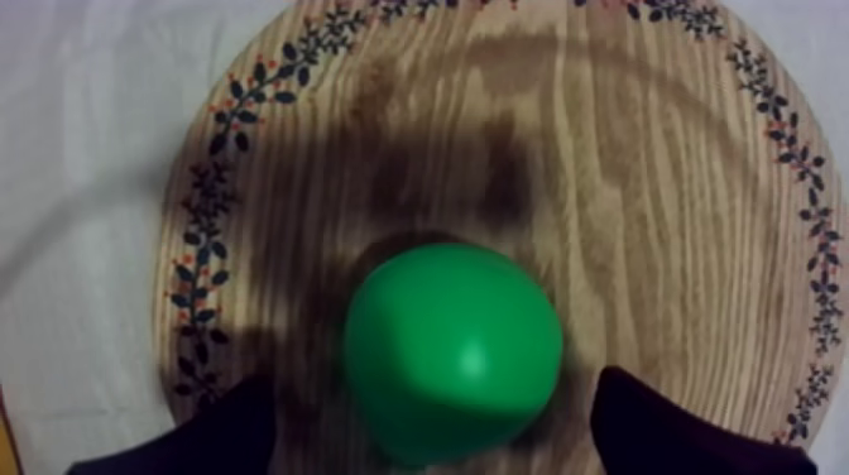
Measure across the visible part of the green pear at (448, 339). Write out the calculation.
Actual span ≈ 6.8 cm
Edges: (415, 247), (488, 448)
Span in the image = √((488 - 415)² + (448 - 247)²) = 214 px
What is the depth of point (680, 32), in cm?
18.2
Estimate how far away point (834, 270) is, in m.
0.182
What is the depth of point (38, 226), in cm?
19.3
